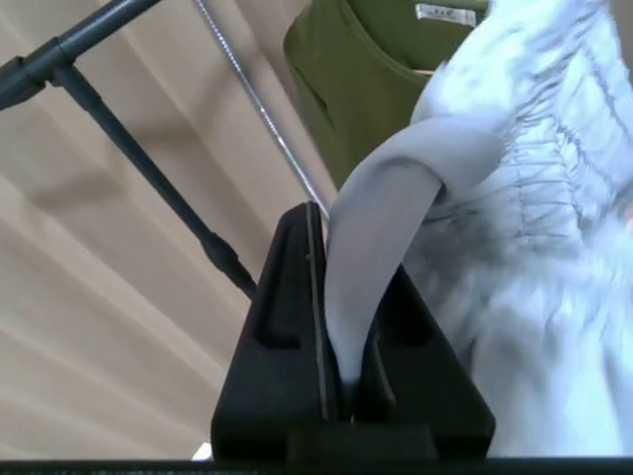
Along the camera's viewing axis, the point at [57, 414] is 956 millimeters out.
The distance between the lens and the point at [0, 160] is 578 millimeters.
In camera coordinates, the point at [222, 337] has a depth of 972 millimeters.
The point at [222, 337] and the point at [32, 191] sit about 506 millimeters from each other.
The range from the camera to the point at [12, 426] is 932 millimeters.
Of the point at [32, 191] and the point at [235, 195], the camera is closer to the point at [32, 191].
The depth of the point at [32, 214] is 641 millimeters.
